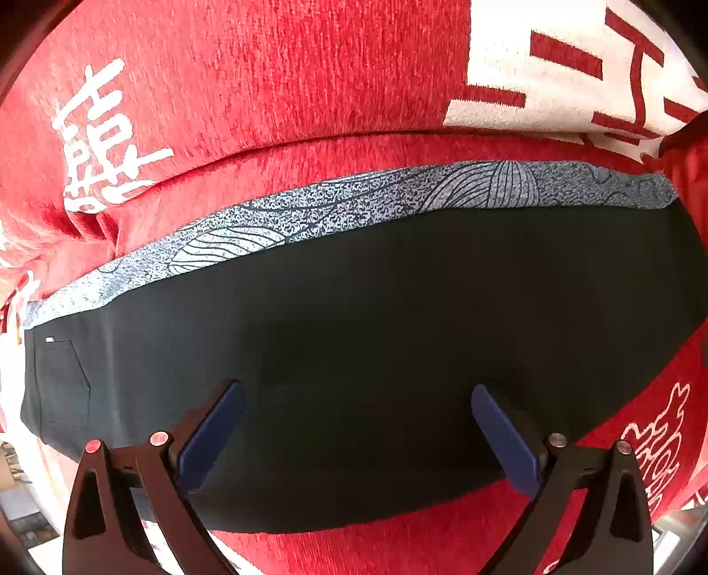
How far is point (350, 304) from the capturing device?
12.5 cm

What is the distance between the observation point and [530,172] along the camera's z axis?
0.390ft

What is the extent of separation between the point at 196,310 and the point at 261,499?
0.355 feet

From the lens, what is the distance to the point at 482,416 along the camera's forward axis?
9.4 cm

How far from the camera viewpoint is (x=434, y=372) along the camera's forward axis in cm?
11.4

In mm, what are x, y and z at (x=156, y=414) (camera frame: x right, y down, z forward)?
(-121, 69, 122)

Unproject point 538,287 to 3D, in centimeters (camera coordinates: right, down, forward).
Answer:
(9.3, -0.7, 11.7)

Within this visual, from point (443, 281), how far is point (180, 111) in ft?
0.572

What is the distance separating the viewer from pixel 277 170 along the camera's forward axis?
0.541 ft

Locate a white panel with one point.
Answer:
[552, 89]

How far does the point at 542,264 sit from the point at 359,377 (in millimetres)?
110

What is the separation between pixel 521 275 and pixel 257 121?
0.540 ft

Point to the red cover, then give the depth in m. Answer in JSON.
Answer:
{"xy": [265, 79], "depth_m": 0.101}

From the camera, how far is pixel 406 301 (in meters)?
0.123

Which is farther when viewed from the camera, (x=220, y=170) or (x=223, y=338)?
(x=220, y=170)

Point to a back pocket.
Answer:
(61, 380)

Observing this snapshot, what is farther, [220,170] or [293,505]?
[220,170]

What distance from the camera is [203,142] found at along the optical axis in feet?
0.416

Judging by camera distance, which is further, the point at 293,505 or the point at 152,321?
the point at 152,321

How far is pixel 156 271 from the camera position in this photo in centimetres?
14.1
